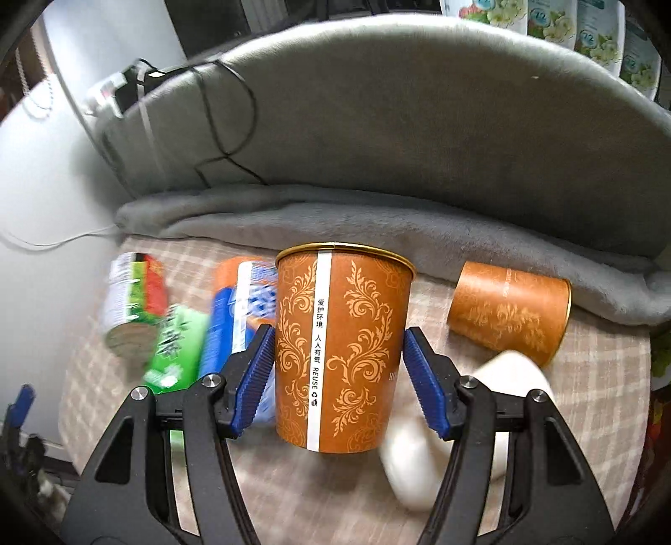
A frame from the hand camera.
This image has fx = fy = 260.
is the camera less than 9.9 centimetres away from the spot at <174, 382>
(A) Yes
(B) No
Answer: (B) No
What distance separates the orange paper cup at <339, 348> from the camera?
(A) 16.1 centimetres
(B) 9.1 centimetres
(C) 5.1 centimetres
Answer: (B) 9.1 centimetres
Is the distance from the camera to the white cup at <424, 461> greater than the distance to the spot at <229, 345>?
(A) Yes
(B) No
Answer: (B) No
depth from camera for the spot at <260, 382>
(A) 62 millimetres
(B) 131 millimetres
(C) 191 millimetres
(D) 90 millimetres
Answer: (D) 90 millimetres
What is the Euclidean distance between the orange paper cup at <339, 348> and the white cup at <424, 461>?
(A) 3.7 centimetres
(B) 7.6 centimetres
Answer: (B) 7.6 centimetres
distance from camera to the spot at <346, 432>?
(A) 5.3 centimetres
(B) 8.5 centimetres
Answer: (B) 8.5 centimetres
